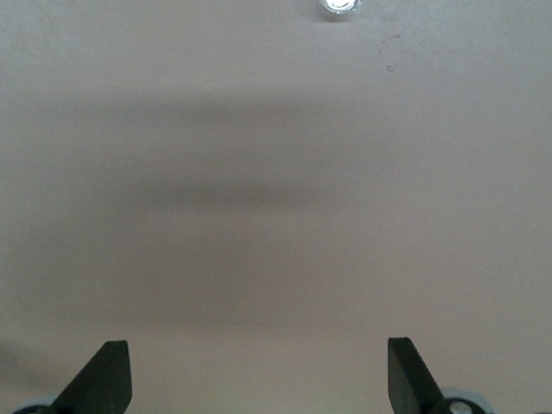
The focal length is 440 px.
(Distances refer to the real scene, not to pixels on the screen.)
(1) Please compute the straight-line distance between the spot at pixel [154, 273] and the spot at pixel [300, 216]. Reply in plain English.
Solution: Measured point to point, the spot at pixel [154, 273] and the spot at pixel [300, 216] are 223 mm apart.
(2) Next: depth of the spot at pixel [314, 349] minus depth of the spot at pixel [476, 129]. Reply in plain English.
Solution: The spot at pixel [314, 349] is more remote from the camera than the spot at pixel [476, 129] by 128 mm.
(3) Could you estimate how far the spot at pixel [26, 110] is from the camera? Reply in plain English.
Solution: Relative to the camera, the spot at pixel [26, 110] sits at a depth of 563 mm.
